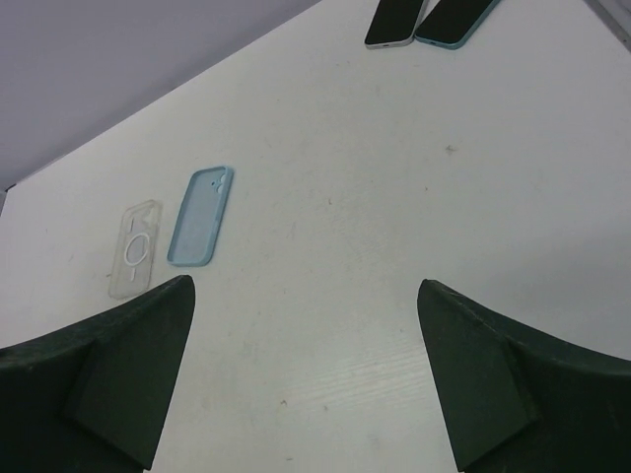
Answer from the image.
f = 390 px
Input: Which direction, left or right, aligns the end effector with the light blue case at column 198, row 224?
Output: left
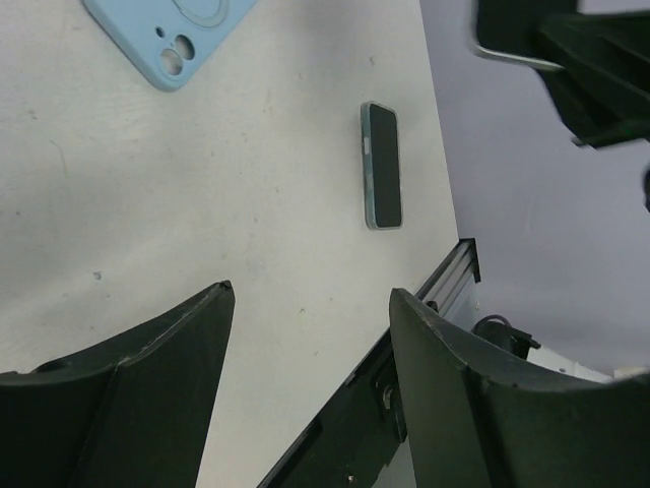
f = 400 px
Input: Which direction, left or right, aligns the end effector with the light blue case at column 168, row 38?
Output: left
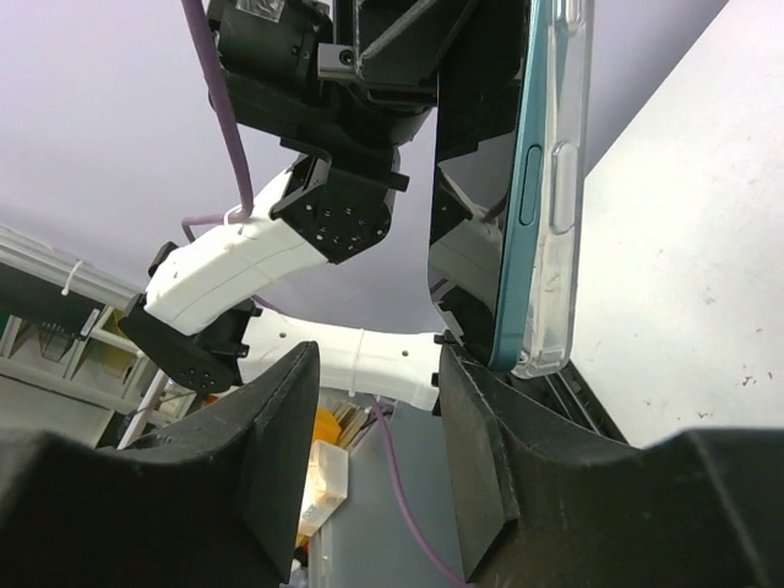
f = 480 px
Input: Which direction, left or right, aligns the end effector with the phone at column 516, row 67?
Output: right
